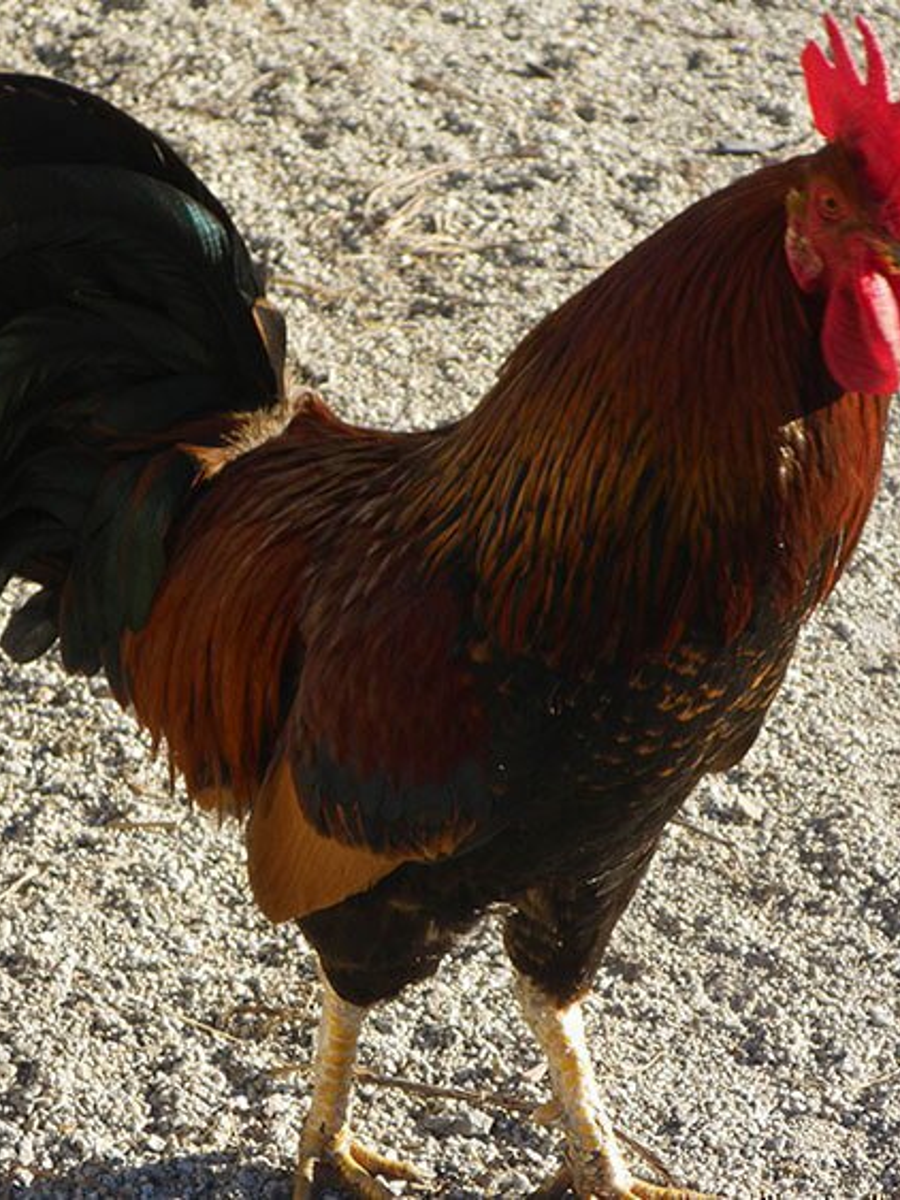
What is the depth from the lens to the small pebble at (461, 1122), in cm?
416.0
